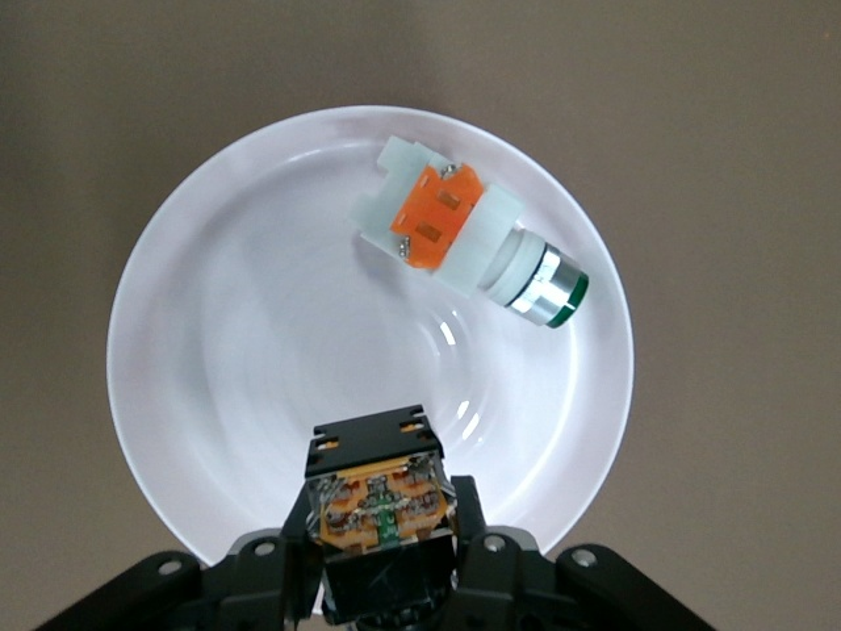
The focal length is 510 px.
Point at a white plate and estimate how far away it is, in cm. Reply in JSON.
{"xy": [264, 325], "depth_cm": 18.9}
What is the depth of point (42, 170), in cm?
18.0
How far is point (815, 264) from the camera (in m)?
0.204
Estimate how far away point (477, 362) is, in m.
0.196
